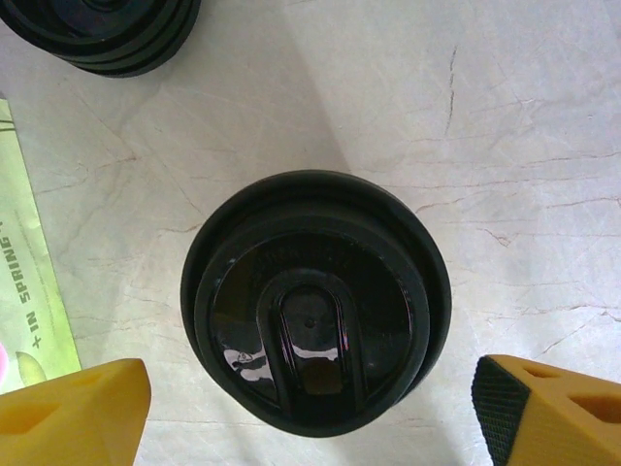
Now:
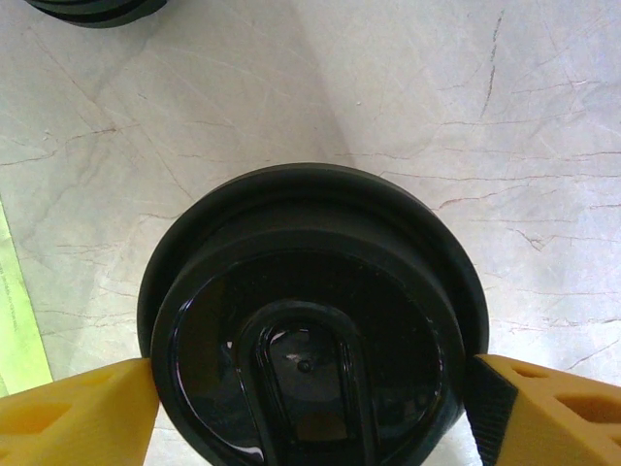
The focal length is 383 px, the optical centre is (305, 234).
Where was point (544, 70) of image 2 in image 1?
[496, 92]
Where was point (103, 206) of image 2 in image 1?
[126, 223]
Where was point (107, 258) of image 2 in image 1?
[130, 269]
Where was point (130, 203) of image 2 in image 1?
[149, 220]
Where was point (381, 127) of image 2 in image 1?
[361, 146]
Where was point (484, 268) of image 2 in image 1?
[459, 264]
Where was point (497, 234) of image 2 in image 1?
[468, 234]
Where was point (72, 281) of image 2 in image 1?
[100, 289]
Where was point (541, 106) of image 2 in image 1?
[497, 122]
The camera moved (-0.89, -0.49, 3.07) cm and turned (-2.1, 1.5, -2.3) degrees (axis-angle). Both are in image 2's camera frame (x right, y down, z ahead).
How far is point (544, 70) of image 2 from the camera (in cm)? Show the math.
Same point in image 1: (496, 92)
Lens distortion: small
Without the rotation = (496, 92) rotated by (2.1, -1.5, 2.3) degrees = (492, 85)
Disparity in x = 492 - 544 = -52 px
Pixels from centre = 492 - 305 = 187 px
Depth = (focal length * move right - pixels from centre * move ahead) / disparity = (383 * (-0.89) - 187 * 3.07) / (-52) = (-340.87 - 574.09) / (-52) = -914.96 / (-52) = 17.6 cm
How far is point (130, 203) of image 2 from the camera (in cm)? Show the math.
Same point in image 1: (149, 220)
Lens distortion: small
Without the rotation = (149, 220) rotated by (2.1, -1.5, 2.3) degrees = (138, 199)
Disparity in x = 138 - 130 = 8 px, too small to triangulate
Estimated depth ≈ 20.3 cm
